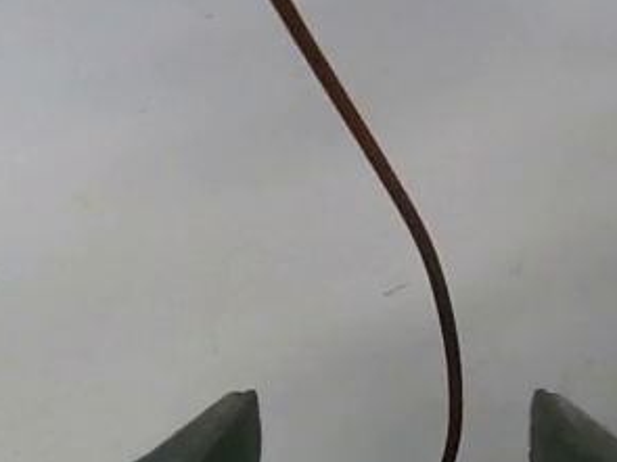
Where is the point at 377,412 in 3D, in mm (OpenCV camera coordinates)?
(23, 61, 269)

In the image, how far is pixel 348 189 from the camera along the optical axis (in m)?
0.32

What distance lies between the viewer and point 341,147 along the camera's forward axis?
32.6 cm

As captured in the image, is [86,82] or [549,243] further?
[86,82]

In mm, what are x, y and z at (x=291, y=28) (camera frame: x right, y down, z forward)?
(-6, -85, 361)

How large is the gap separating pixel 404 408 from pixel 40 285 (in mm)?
137

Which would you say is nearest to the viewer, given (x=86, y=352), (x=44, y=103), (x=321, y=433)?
(x=321, y=433)

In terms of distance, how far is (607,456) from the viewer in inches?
4.02

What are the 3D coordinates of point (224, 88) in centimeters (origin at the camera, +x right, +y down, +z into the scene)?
(-3.3, -5.7, 34.5)

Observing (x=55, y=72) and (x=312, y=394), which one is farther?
(x=55, y=72)

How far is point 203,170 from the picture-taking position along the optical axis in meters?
0.32

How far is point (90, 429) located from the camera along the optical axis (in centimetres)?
27.2

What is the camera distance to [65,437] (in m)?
0.27

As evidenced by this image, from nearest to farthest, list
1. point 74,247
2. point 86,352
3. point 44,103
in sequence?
1. point 86,352
2. point 74,247
3. point 44,103

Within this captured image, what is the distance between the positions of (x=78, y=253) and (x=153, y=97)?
7.5cm

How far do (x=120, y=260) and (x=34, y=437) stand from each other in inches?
2.74

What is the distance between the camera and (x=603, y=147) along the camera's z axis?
32.0 centimetres

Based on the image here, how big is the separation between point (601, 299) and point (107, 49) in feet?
0.74

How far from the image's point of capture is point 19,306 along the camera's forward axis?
29.8 cm

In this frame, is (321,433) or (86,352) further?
(86,352)

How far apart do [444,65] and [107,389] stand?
0.19 m

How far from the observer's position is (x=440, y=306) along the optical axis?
0.946ft
